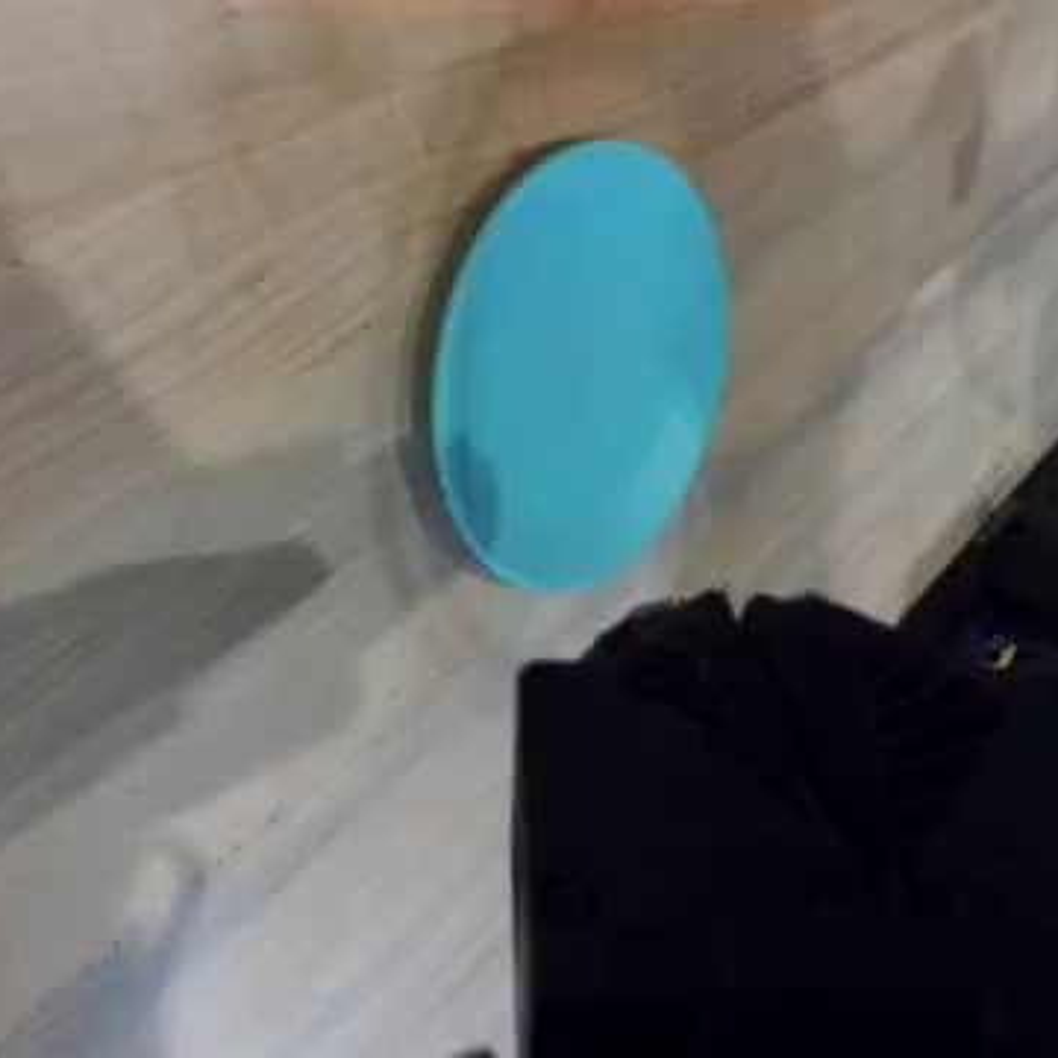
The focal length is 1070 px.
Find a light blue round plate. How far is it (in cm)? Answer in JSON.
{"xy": [589, 304], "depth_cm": 27.2}
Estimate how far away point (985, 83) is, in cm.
41.4
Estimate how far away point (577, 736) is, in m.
0.149
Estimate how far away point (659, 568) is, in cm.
33.7
